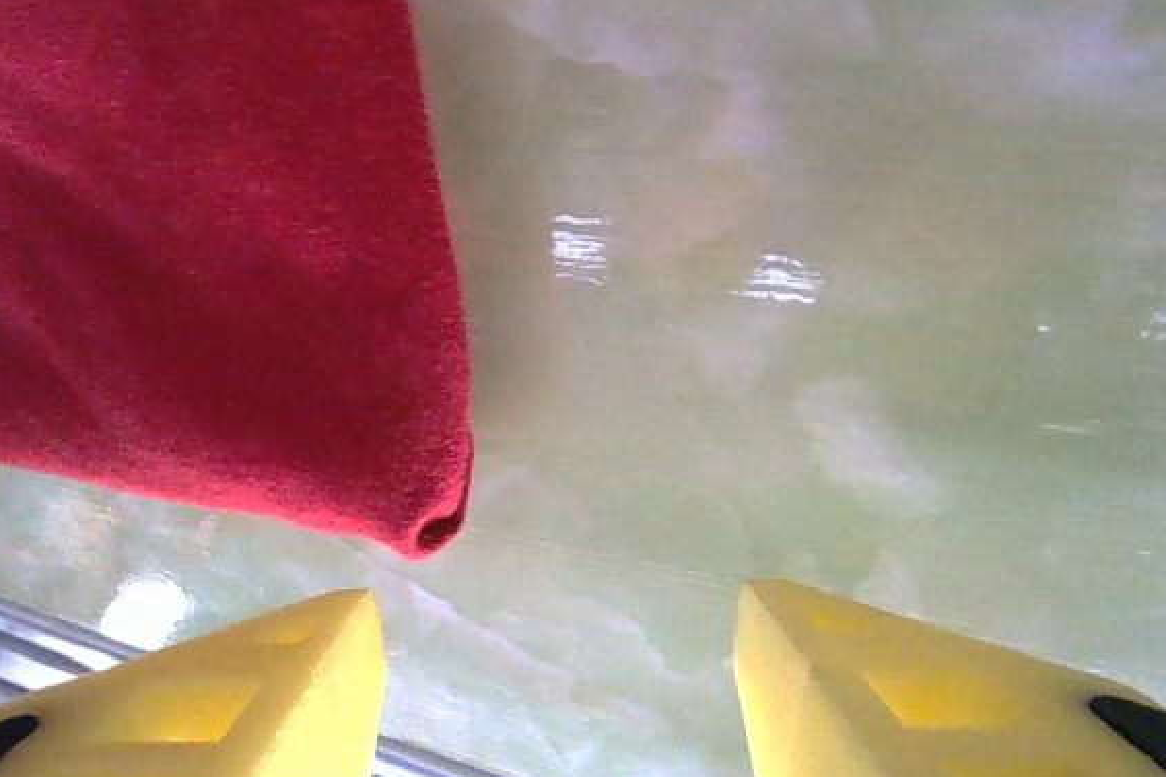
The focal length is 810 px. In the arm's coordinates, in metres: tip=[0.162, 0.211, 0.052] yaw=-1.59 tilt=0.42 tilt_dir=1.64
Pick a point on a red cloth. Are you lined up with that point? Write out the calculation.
Red cloth: at (172, 275)
Where the gripper would land: (661, 431)
Gap right in the picture ≈ -0.079 m
Gap up in the picture ≈ 0.021 m
Picture right, in the arm's axes = (cos(yaw), sin(yaw)) = (cos(-1.59), sin(-1.59)) = (-0.019, -1.000)
Picture up, in the arm's axes = (-sin(yaw), cos(yaw)) = (1.000, -0.019)
Move = gap right × picture right + gap up × picture up = -0.079 × (-0.019, -1.000) + 0.021 × (1.000, -0.019) = (0.023, 0.079) m
Target = tip + move = (0.162, 0.211) + (0.023, 0.079) = (0.185, 0.290) m
Length of the move = √(0.023² + 0.079²) = 0.082 m
Lined up (within 0.02 m)? 0.082 ≥ 0.02, so no
